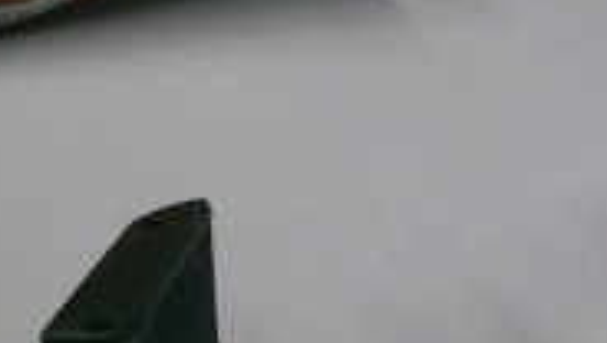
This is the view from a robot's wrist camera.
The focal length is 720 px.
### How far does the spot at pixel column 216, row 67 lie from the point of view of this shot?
Looks like 0.261 m.

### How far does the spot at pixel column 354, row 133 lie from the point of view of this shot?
Looks like 0.233 m.

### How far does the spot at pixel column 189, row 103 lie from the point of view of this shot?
Looks like 0.244 m.

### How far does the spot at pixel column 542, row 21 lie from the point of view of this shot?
Looks like 0.296 m.

